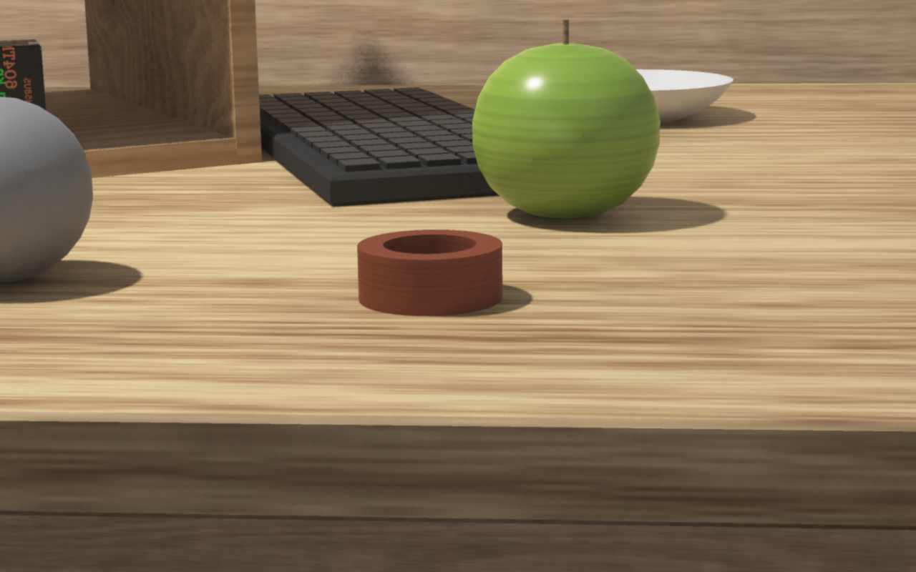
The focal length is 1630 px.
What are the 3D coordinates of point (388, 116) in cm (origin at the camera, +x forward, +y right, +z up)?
(89.1, -3.8, 9.3)

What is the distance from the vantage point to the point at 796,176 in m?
0.784

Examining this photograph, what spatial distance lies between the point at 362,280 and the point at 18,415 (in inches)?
5.60

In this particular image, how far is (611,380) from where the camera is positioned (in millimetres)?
461

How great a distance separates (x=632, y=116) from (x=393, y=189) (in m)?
0.125

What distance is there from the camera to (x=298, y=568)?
1.433 meters

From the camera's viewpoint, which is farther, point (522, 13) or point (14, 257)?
point (522, 13)

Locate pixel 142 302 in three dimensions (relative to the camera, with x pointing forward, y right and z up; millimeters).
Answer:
(557, -108, -6)

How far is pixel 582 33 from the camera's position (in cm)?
130.5

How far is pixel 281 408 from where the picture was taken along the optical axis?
17.31 inches

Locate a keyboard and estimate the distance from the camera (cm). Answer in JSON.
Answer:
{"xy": [374, 144], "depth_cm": 79.1}

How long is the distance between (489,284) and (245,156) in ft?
1.090

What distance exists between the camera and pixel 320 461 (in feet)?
1.427

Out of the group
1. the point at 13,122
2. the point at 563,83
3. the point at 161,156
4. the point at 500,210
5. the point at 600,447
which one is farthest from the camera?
the point at 161,156

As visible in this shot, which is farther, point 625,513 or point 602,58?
point 602,58

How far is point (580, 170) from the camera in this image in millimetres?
654

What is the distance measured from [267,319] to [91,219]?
0.200 m

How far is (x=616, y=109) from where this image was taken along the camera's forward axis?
2.144 ft
